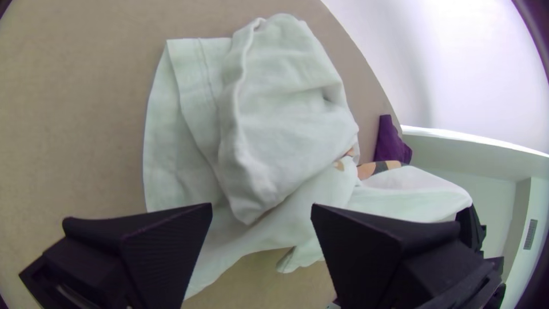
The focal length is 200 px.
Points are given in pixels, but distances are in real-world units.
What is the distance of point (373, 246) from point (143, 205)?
167 millimetres

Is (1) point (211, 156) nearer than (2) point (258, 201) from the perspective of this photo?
No

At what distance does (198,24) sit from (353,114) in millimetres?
318

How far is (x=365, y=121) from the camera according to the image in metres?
0.391

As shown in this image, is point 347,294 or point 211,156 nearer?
point 347,294

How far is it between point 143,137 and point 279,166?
11.2cm

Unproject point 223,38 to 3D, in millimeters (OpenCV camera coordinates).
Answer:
(-38, -122, 171)

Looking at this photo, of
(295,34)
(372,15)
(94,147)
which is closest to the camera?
(94,147)

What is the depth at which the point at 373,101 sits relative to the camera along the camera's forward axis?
0.419 meters

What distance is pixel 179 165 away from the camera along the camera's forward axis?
157 millimetres

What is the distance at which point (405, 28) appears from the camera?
0.292m

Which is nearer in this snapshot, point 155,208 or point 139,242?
point 139,242

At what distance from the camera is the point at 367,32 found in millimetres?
366

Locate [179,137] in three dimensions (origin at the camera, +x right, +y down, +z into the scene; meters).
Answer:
(-0.068, -0.017, 0.154)

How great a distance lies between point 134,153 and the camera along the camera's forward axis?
138 mm

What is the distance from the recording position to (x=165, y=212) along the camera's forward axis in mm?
74

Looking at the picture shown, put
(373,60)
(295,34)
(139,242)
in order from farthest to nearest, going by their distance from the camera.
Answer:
1. (373,60)
2. (295,34)
3. (139,242)

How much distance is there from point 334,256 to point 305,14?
1.036 feet

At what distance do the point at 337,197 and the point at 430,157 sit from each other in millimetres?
1177

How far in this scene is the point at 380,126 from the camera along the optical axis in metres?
0.450

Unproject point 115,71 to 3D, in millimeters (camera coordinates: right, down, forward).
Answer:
(-118, -70, 117)

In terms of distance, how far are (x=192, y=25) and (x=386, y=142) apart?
47.7cm

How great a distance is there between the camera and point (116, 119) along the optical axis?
125mm
